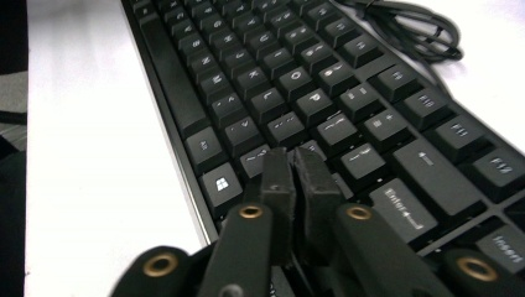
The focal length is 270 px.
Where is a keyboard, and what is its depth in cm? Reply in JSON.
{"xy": [274, 76], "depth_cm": 15.0}
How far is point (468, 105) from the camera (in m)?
0.140
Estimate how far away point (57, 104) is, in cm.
19.4
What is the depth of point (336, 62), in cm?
14.8
